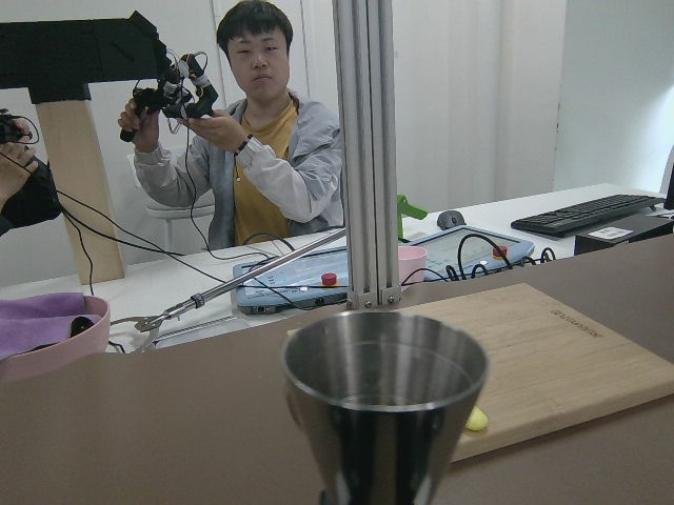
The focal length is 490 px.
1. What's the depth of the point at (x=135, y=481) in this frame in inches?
15.3
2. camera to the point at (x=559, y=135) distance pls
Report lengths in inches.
89.8
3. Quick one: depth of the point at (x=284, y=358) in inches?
4.4
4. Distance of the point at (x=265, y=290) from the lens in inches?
36.2
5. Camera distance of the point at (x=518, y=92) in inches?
95.5
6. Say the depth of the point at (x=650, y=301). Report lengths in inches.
24.4
